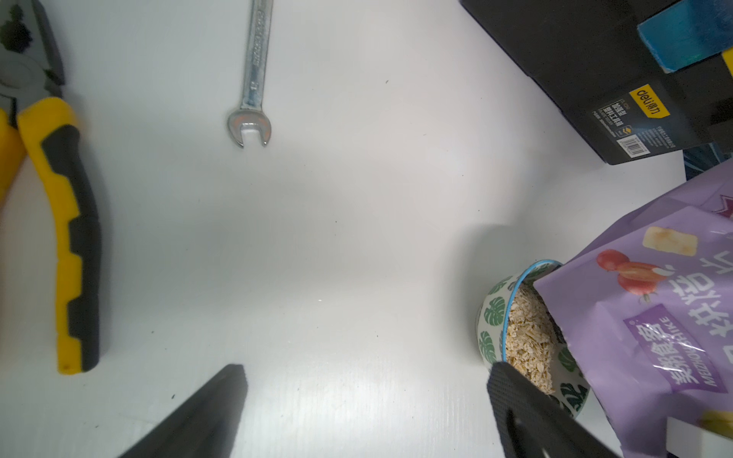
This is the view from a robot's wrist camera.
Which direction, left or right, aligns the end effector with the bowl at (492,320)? right
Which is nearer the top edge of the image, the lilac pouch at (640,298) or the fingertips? The lilac pouch at (640,298) is nearer the top of the image than the fingertips.
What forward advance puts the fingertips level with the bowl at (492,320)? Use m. The bowl at (492,320): 0.085 metres.
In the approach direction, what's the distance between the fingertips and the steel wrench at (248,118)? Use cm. About 12.1 centimetres.
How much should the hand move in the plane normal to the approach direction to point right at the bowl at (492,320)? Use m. The alignment correction needed for the bowl at (492,320) in the gripper's frame is 0.098 metres to the right and 0.062 metres down.
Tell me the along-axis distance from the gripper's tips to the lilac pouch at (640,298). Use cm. Roughly 7.0 centimetres.
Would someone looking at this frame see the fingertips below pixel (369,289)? Yes.
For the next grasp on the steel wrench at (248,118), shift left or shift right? Left, that's it.
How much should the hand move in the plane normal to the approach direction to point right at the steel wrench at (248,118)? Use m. It's 0.079 metres to the left and 0.072 metres up in the gripper's frame.
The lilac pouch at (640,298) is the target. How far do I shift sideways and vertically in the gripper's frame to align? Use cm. To center the lilac pouch at (640,298) on the tool axis, the gripper moves 18.3 centimetres to the right and 2.8 centimetres down.
